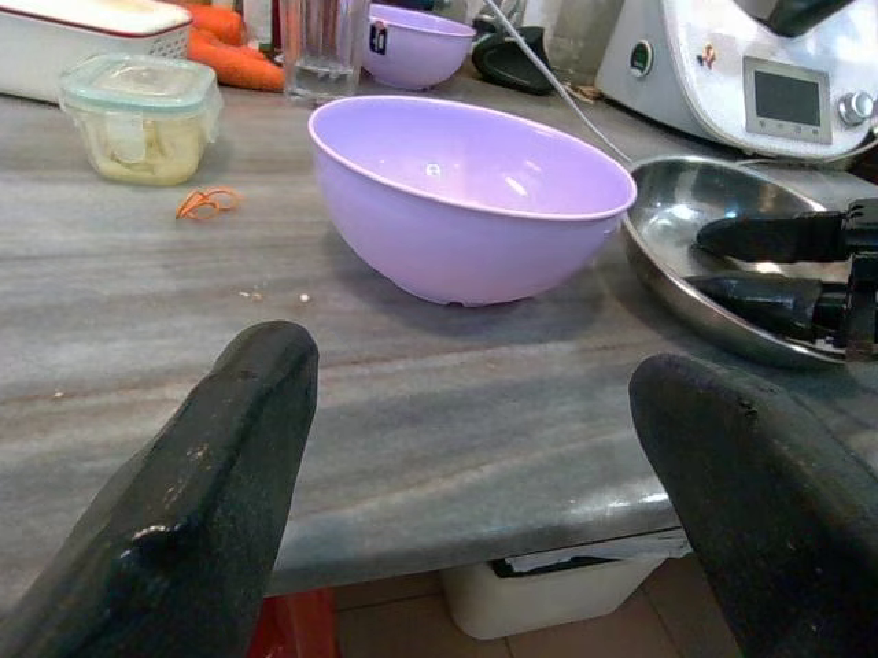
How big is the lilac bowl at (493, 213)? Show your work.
Physical span ≈ 11.8 cm
Edges: (315, 169), (604, 241)
Span in the image = √((604 − 315)² + (241 − 169)²) = 298 px
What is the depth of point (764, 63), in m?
0.60
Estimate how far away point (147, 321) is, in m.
0.20
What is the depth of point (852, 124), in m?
0.63
